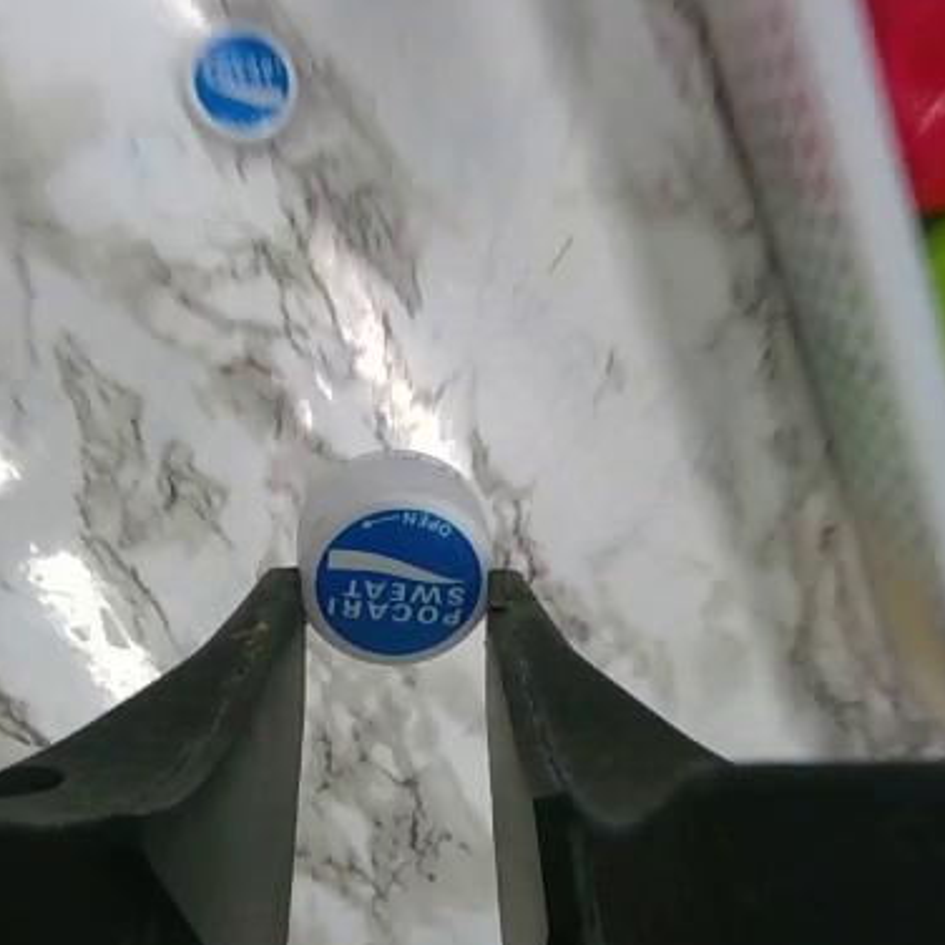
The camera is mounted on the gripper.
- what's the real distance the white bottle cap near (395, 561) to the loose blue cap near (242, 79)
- approx 16.9 cm
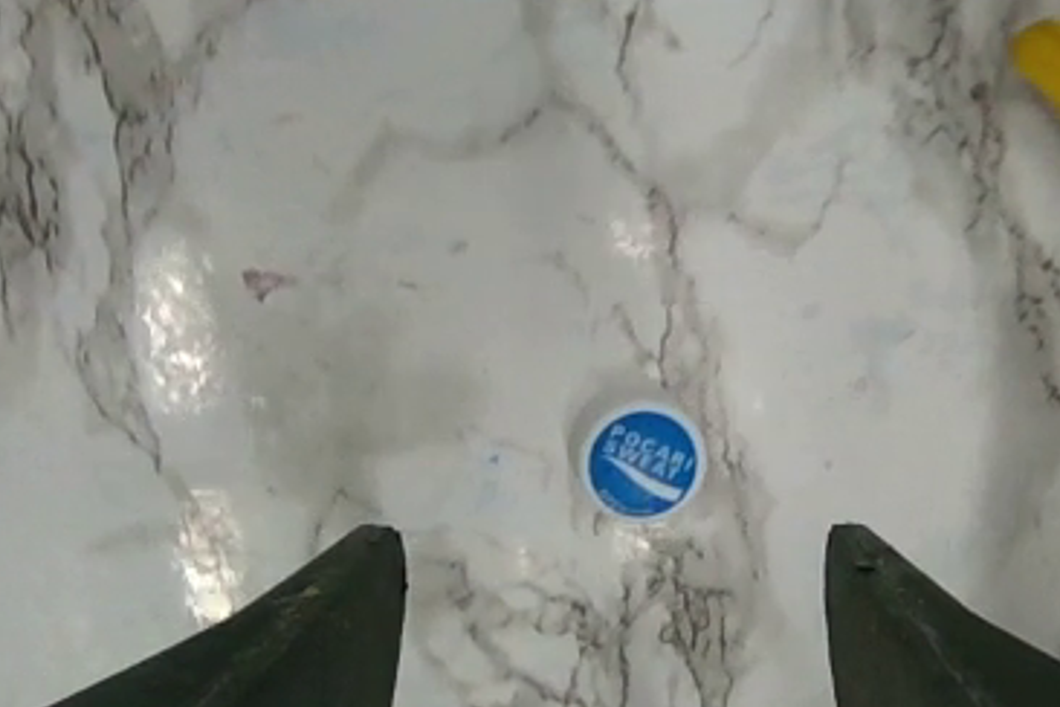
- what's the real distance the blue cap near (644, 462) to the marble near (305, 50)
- approx 11.3 cm
